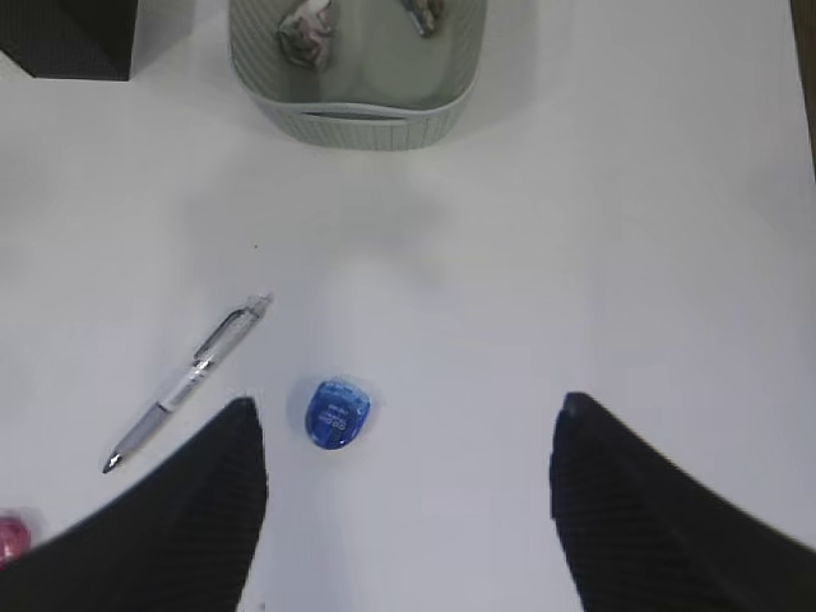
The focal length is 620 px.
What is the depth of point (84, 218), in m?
0.440
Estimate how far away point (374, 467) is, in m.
0.410
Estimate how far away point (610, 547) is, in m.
0.092
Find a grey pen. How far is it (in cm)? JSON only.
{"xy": [245, 318], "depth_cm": 42.0}
